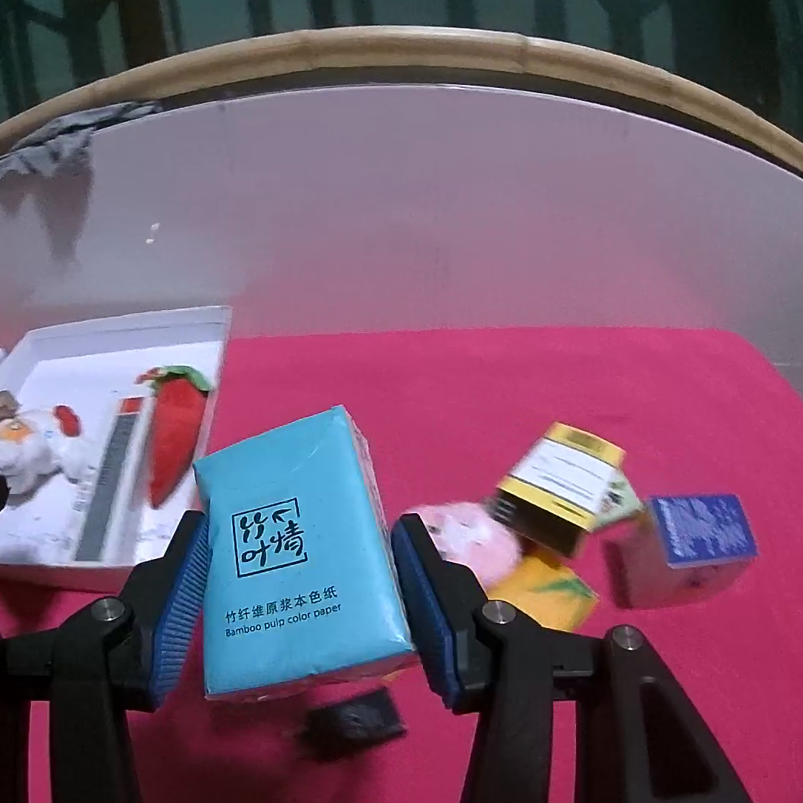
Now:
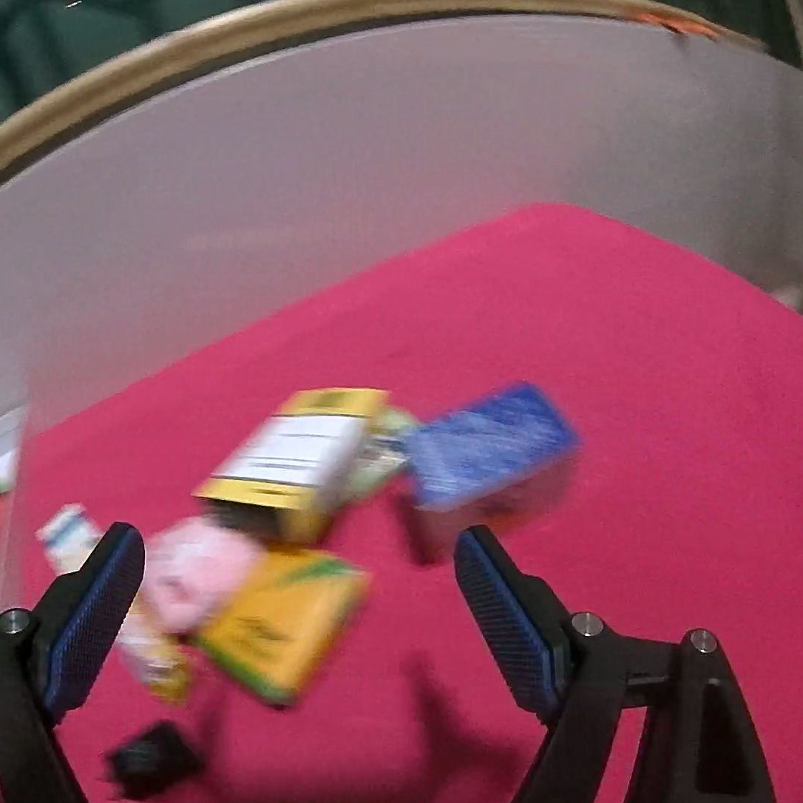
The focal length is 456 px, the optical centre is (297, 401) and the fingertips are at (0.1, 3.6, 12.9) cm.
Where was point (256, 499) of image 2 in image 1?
[558, 511]
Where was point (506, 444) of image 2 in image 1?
[716, 534]
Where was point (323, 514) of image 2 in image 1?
[589, 539]
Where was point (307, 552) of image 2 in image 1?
[562, 567]
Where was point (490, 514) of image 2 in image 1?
[687, 584]
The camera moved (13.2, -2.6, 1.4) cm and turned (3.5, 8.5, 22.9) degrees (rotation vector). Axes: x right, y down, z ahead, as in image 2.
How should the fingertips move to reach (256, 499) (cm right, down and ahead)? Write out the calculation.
In image 1: (558, 511)
Lens distortion: too large to triangulate
Depth by eye: about 20.4 cm
Right of the camera = (x - centre x) * depth / focal length = (256 - 297) * 20.4 / 456 = -1.8 cm
Down from the camera = (y - centre y) * depth / focal length = (499 - 401) * 20.4 / 456 = 4.4 cm
From the fingertips = (right, down, depth) - fingertips = (-1.8, 4.4, 20.4) - (0.1, 3.6, 12.9) = (-1.9, 0.8, 7.5) cm
Would the fingertips close on that exact spot? no
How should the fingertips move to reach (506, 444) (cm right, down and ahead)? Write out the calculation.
In image 1: (716, 534)
Lens distortion: too large to triangulate
Depth by eye: about 18.5 cm
Right of the camera: about 9.2 cm
Down from the camera: about 1.9 cm
From the fingertips = (right, down, depth) - fingertips = (9.2, 1.9, 18.5) - (0.1, 3.6, 12.9) = (9.1, -1.7, 5.6) cm
Would the fingertips close on that exact spot? no
